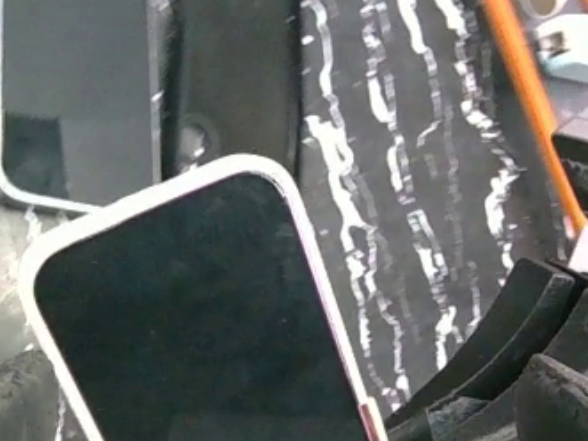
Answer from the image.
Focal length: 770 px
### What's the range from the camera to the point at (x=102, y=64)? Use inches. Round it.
13 in.

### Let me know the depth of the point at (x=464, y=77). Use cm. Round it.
54 cm.

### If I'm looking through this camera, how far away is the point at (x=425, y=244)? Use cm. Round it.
47 cm.

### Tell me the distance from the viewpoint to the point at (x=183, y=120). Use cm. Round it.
35 cm.

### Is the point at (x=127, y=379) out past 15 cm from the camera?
Yes.

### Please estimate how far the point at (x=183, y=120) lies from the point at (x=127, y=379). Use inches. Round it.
7 in.

